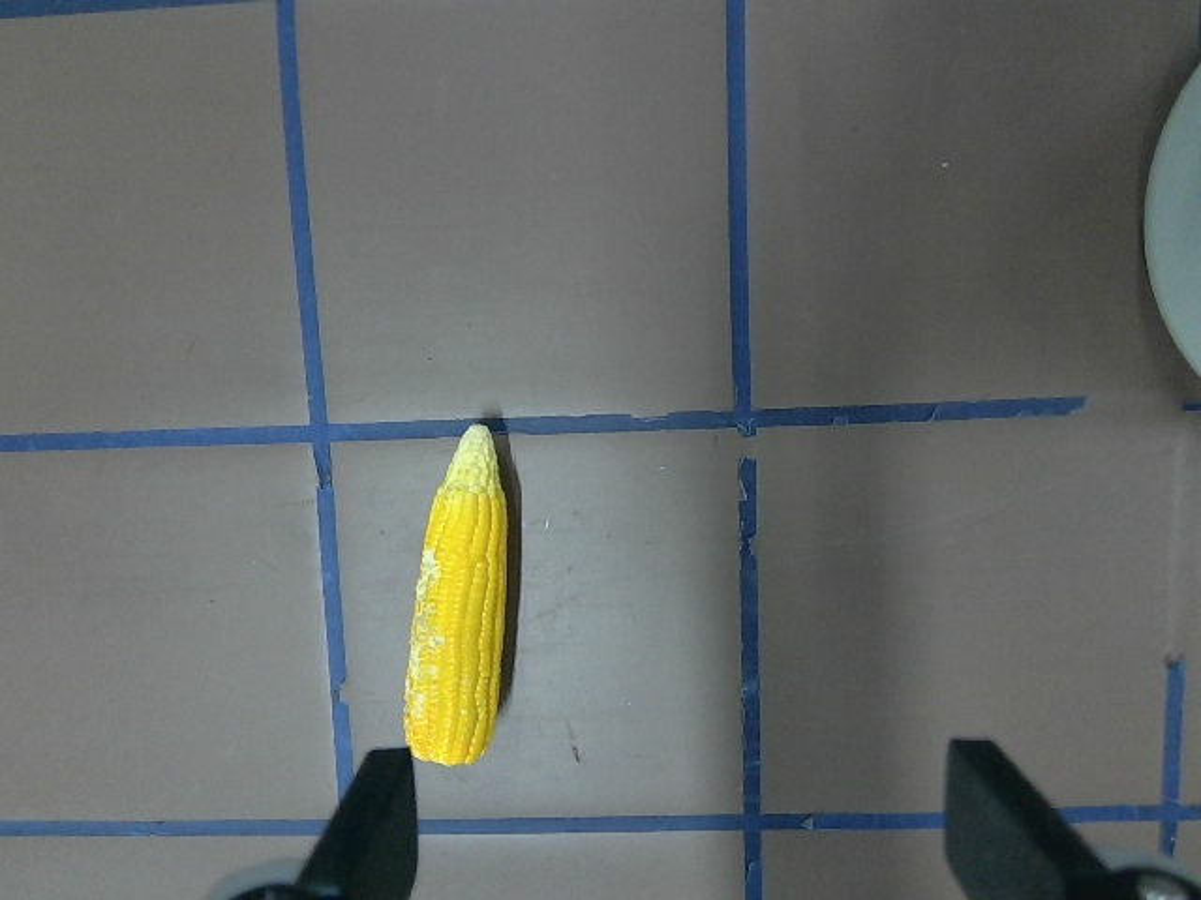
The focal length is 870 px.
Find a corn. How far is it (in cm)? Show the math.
Pixel: (453, 683)
Edge pixels: (446, 764), (474, 426)
Size in the image = √((474 − 446)² + (764 − 426)²) = 339 px
Real size ≈ 18.1 cm
Depth = focal length × real size ÷ size in the image = 870 × 18.1 ÷ 339 = 46.5 cm
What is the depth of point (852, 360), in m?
0.47
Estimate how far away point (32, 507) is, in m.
0.50
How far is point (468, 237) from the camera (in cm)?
47.4
